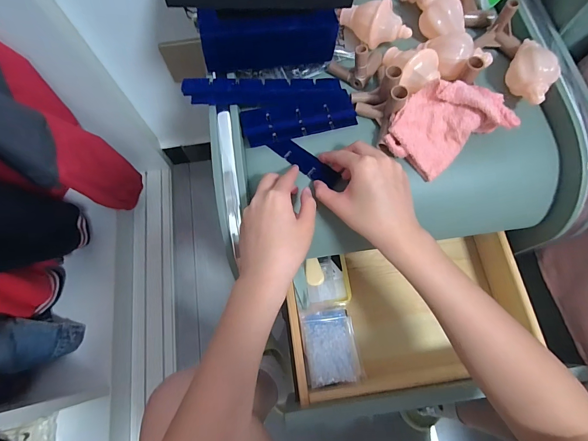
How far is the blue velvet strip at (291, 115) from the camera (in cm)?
38.6
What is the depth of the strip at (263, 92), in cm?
38.2
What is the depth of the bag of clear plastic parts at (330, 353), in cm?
45.5
